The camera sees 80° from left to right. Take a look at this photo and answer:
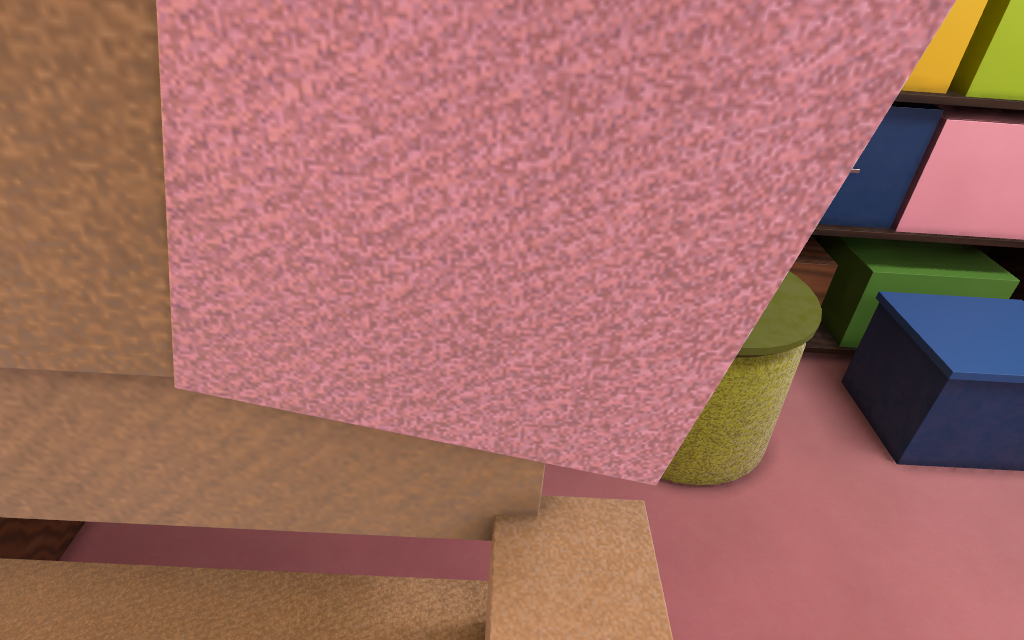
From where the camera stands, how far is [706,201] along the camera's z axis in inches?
12.57

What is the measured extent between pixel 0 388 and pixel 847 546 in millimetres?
1646

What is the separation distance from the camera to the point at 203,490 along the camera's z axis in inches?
20.83

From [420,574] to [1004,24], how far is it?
1.949m

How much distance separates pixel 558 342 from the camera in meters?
0.372

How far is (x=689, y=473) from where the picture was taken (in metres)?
1.567

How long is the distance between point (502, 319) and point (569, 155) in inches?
4.18

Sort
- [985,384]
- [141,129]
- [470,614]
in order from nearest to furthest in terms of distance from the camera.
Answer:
[141,129], [470,614], [985,384]

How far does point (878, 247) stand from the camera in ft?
6.822

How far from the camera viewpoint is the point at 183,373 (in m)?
0.389

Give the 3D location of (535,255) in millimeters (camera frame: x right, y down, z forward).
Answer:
(13, -36, 339)

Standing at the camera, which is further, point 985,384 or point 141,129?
point 985,384

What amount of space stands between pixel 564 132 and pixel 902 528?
167.2 cm

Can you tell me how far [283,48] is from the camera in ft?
0.916

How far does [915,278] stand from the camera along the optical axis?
1.941 metres

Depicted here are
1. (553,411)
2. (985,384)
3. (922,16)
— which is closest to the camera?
(922,16)

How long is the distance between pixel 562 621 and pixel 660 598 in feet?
0.273

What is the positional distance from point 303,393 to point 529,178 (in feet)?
0.681

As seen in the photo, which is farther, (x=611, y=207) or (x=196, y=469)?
(x=196, y=469)

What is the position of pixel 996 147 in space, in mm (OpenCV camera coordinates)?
(1356, -483, 1700)

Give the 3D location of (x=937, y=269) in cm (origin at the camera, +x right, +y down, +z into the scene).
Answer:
(138.0, -16.4, 197.0)

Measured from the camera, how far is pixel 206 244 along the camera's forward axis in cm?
33.7
